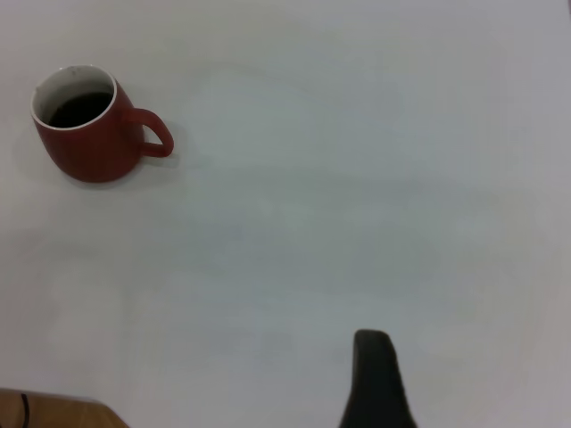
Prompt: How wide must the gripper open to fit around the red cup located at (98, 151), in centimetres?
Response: 9.0 centimetres

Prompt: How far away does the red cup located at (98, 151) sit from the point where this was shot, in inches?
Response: 20.7 inches

